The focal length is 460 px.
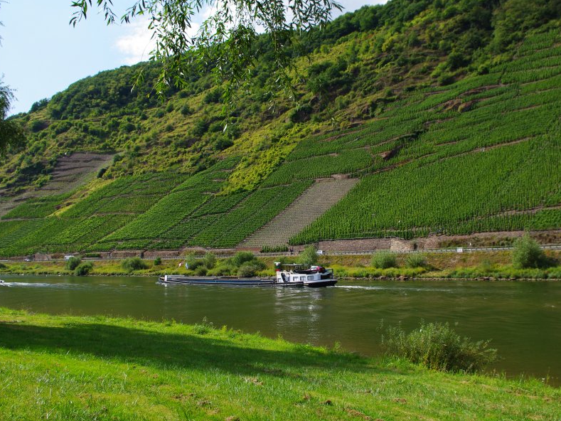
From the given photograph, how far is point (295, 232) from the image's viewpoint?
70875mm

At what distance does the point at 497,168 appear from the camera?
63282mm

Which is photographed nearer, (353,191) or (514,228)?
(514,228)

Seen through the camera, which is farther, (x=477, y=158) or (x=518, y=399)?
(x=477, y=158)

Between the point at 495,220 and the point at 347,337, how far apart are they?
38.9 meters

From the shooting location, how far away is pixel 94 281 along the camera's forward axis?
65.0m

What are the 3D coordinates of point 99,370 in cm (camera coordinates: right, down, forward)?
(-344, 303, 870)

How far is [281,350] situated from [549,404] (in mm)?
8242

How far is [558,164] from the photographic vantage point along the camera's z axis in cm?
5723

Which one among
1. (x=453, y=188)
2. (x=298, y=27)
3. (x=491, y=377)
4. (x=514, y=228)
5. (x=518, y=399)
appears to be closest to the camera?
(x=298, y=27)

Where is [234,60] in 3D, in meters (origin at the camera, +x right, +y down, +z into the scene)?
(-0.77, -2.49, 7.68)

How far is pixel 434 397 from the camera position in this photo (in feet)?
30.3

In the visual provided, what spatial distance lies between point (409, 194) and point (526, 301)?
126 feet

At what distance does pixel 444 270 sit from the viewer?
49172 mm

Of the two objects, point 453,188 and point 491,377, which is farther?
point 453,188

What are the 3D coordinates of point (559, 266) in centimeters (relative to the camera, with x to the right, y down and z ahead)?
(2596, 519, 4226)

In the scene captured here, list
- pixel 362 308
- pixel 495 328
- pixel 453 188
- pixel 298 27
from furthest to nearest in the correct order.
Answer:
pixel 453 188 > pixel 362 308 > pixel 495 328 > pixel 298 27

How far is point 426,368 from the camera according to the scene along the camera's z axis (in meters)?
13.9

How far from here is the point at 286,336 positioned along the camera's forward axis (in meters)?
22.3

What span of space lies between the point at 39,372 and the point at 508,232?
5221 cm

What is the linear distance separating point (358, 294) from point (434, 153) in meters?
45.1

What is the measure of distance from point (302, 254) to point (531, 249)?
27034mm

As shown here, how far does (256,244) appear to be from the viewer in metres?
71.9
